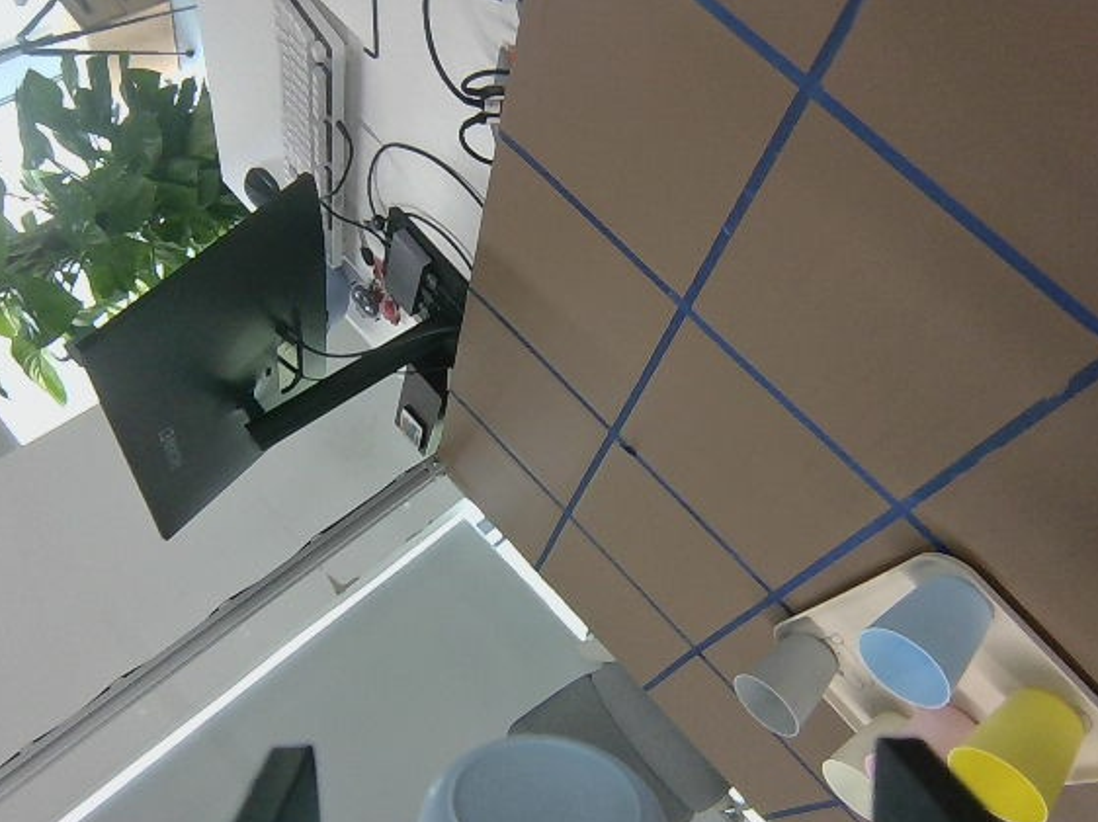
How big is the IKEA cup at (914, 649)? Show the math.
Physical span ≈ 10.3 cm
Edges: (891, 692), (954, 578)
Span in pixels = sqrt((954 - 891)^2 + (692 - 578)^2) = 130 px
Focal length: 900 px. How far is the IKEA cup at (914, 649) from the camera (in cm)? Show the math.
Distance from the camera = focal length * physical span / span in pixels = 900 * 10.3 / 130 = 71.3 cm
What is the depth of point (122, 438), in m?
1.000
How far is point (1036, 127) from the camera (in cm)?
47.3
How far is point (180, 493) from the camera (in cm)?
120.3
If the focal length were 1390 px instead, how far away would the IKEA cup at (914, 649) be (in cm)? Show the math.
Distance from the camera = focal length * physical span / span in pixels = 1390 * 10.3 / 130 = 110.1 cm
